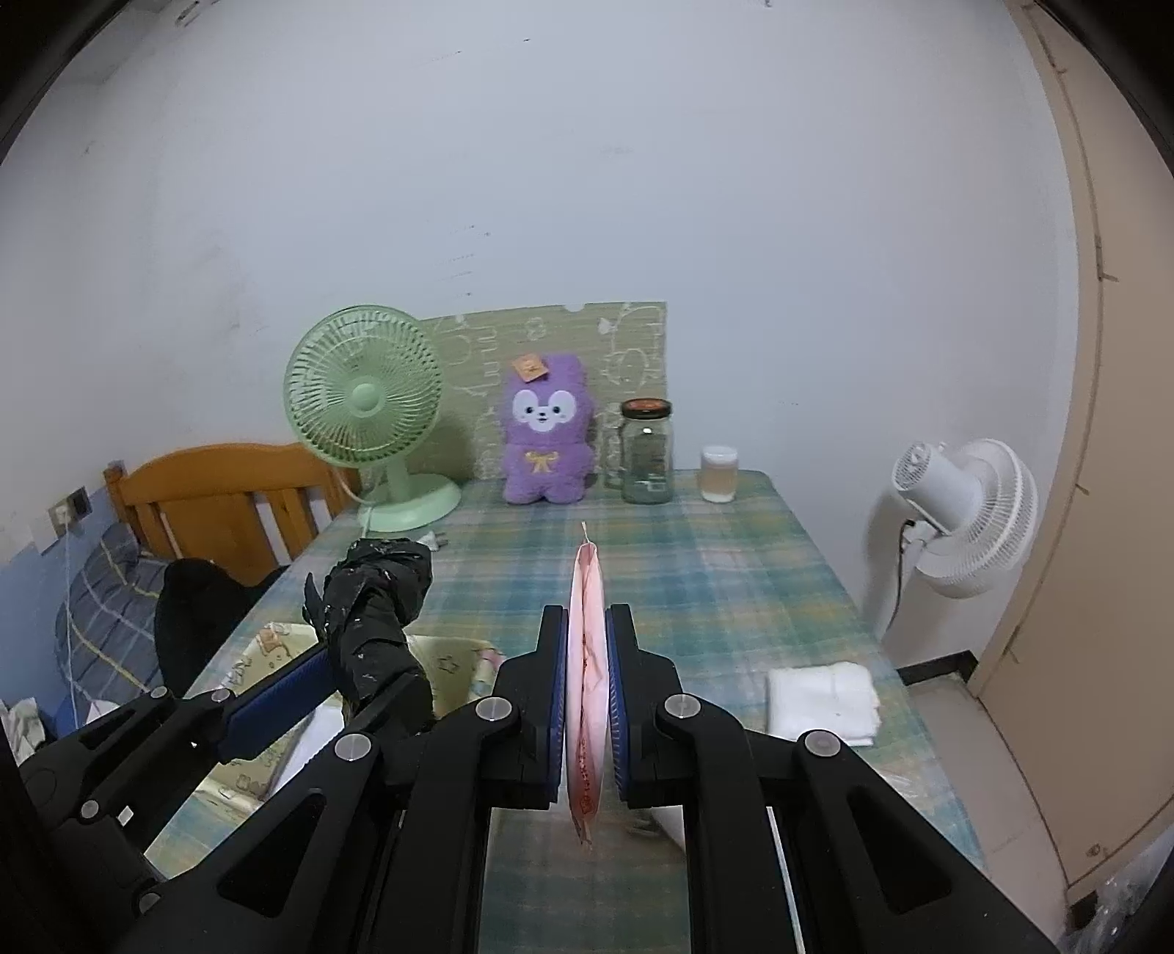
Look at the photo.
Scanning the photo from the right edge inward, does the green fan seen at (367, 412) show up earlier than the white fan seen at (962, 507)?
No.
Is it untrue that the white fan seen at (962, 507) is not right of the thin pink flat pouch?
Yes.
In a horizontally flipped copy of this image, which side of the thin pink flat pouch would the green fan seen at (367, 412) be on, left or right?
Right.
For the slowest grab of the folded white cloth seen at (822, 701), should the gripper parked at the left or right edge of the picture be used?
Left.
Between the folded white cloth seen at (822, 701) and the image centre, which has the smaller pixel x-coordinate, the centre or the object?
The centre.
